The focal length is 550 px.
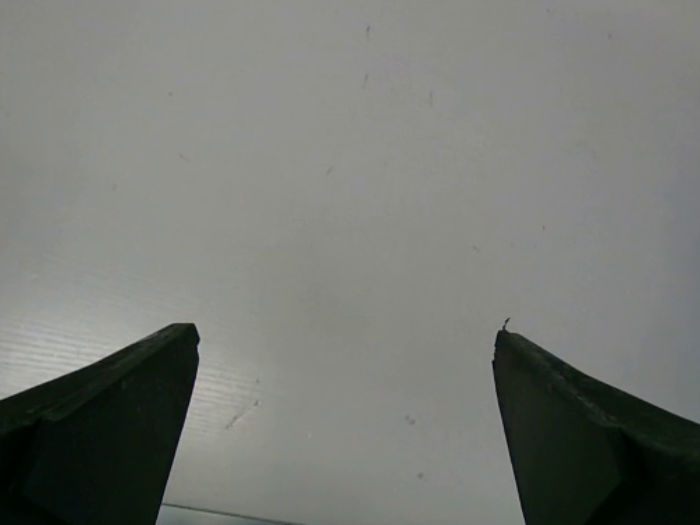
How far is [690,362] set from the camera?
497mm

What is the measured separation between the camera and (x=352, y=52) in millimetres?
507

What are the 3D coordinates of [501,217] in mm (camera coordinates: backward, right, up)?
(-492, 137, 40)

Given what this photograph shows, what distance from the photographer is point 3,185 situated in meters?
0.39

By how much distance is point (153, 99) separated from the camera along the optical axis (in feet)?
1.44

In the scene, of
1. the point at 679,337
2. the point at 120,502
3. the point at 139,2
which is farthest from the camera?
the point at 679,337

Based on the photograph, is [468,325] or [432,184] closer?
[468,325]

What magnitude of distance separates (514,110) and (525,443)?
479 mm

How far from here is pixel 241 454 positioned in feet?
1.21

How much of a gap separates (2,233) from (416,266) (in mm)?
303

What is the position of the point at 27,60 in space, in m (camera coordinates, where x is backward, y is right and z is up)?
(-0.421, -0.244, 0.153)

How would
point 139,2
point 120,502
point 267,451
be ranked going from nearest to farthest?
1. point 120,502
2. point 267,451
3. point 139,2

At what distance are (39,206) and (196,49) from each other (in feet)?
0.60

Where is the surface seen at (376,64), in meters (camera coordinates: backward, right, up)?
(-0.510, 0.025, 0.182)

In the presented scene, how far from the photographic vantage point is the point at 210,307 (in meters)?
0.40

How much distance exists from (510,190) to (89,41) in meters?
0.38

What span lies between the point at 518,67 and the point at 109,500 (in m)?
0.56

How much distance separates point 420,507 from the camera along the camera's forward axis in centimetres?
38.9

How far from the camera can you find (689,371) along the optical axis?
494 millimetres

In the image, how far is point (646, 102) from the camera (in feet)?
1.96

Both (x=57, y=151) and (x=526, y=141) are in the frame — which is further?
(x=526, y=141)

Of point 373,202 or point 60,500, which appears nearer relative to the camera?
point 60,500

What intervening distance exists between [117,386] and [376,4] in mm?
515
